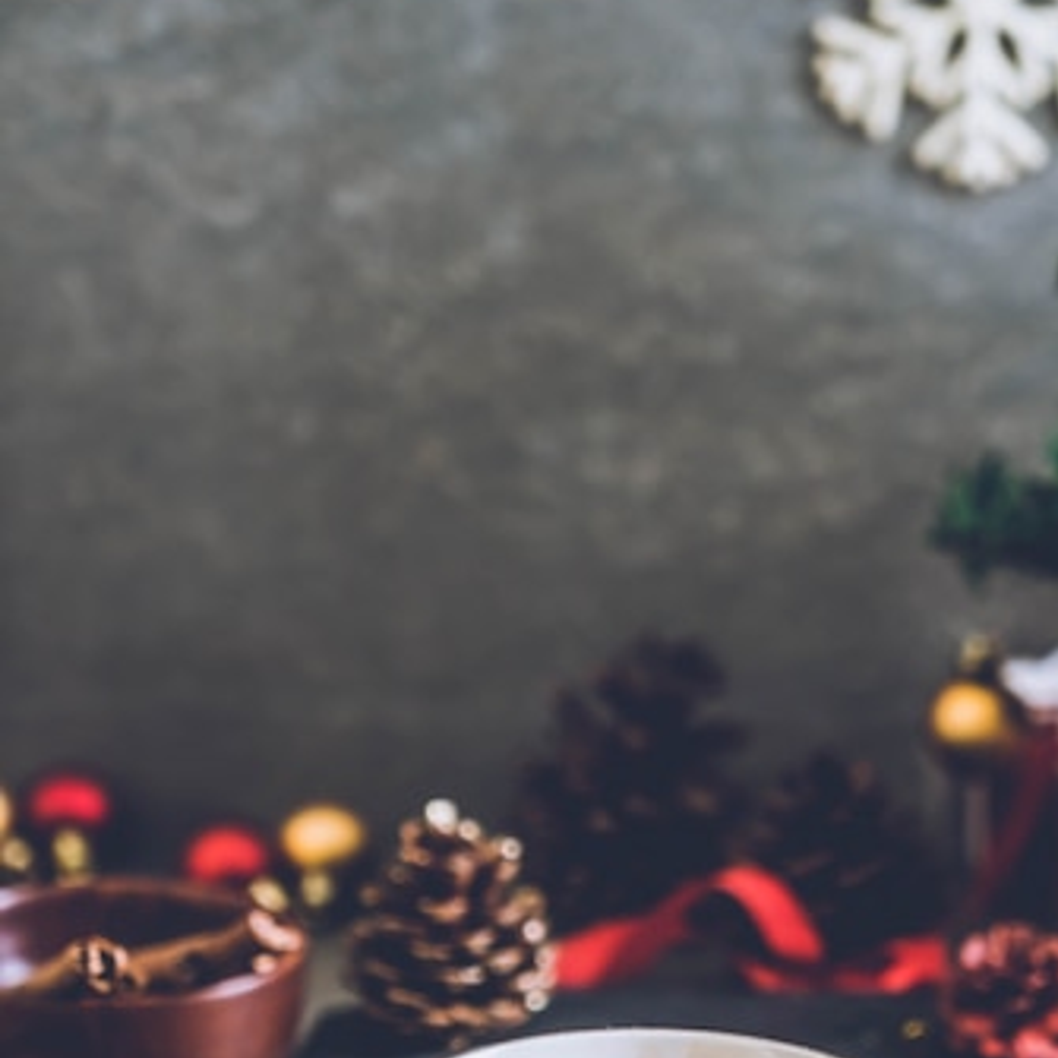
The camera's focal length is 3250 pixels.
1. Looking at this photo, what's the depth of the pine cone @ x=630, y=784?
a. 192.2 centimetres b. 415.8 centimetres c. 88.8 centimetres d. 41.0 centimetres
c. 88.8 centimetres
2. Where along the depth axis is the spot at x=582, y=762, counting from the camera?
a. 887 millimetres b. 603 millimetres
a. 887 millimetres
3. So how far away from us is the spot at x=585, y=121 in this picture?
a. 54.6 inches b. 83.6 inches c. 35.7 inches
c. 35.7 inches
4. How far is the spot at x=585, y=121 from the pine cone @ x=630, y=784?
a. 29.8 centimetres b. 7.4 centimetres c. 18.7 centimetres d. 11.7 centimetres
c. 18.7 centimetres
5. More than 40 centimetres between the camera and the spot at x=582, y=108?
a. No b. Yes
b. Yes
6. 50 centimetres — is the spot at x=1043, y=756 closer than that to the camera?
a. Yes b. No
b. No
